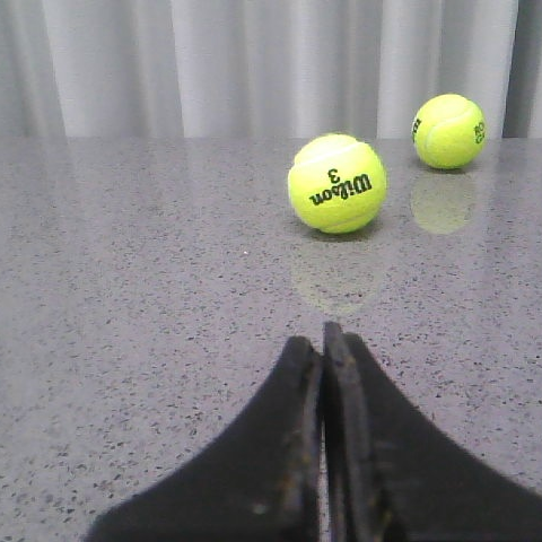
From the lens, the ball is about thirty-six centimetres away.
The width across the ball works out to seven centimetres.
